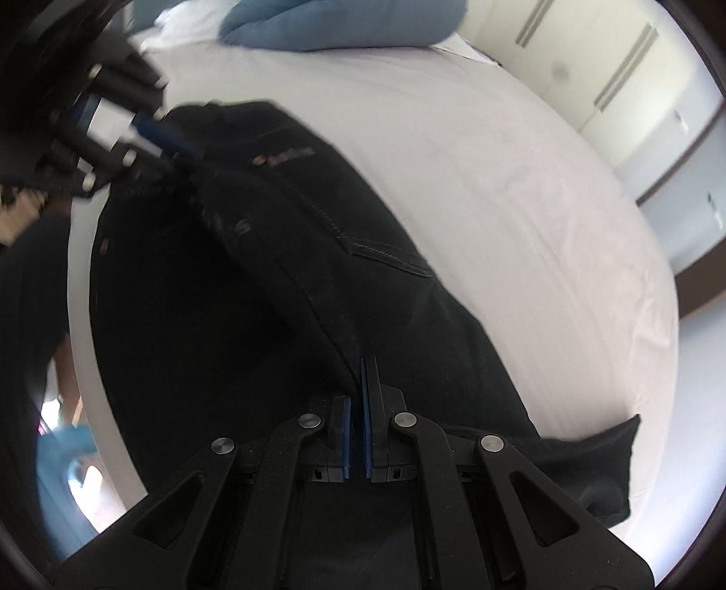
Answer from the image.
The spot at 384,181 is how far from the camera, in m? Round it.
0.27
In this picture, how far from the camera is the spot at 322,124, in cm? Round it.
29
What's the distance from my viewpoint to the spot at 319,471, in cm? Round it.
7
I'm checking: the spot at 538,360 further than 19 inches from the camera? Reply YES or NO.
NO
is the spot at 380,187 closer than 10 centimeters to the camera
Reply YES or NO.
NO
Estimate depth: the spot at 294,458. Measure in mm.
60
